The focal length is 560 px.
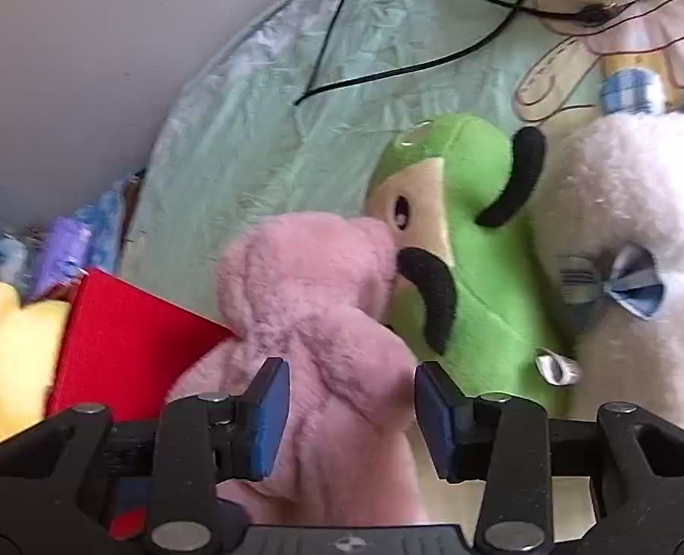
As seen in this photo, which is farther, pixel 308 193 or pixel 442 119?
pixel 308 193

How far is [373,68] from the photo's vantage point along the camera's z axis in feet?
1.28

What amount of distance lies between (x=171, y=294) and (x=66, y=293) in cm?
18.3

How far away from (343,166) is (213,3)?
34.3 centimetres

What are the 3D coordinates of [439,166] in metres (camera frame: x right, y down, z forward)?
(0.035, -0.040, 0.198)

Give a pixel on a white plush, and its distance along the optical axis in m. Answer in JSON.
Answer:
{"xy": [666, 256], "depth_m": 0.141}

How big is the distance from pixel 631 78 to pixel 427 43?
17.9 cm

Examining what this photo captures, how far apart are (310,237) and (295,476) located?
7.9 cm

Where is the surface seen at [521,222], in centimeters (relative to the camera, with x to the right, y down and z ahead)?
(6.2, -1.8, 18.8)

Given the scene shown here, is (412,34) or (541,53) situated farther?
(412,34)

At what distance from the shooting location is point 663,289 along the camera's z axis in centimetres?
14.2

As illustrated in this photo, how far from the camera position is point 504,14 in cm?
31.0

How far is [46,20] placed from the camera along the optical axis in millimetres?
605

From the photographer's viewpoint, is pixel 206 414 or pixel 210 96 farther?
pixel 210 96

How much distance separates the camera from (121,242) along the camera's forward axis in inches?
28.05

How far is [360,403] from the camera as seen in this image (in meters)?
0.16

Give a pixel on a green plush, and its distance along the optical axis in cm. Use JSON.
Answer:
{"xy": [459, 256], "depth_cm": 18.5}

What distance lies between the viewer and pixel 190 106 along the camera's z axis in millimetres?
643

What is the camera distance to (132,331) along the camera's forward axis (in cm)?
28.7
